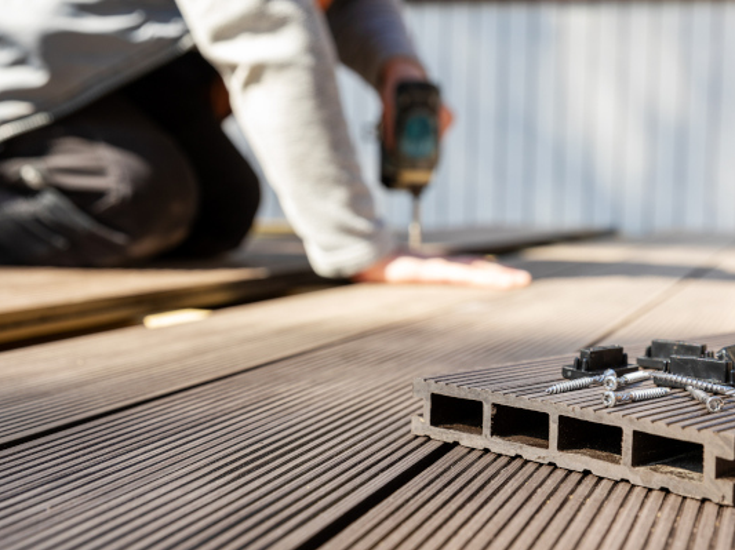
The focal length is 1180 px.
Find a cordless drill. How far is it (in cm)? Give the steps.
Position in the image: (413, 146)
Edge pixels: (410, 250), (417, 82)
Size in the image = sqrt((417 - 410)^2 + (250 - 82)^2) = 168 px
Physical size: about 18.3 cm
Distance from the camera = focal length * physical size / size in the image = 1180 * 18.3 / 168 = 128.5 cm
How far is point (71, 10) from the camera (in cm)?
102.4
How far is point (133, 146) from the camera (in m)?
1.10
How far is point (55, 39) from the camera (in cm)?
102.1
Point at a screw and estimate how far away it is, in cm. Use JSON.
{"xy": [705, 386], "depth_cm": 59.6}
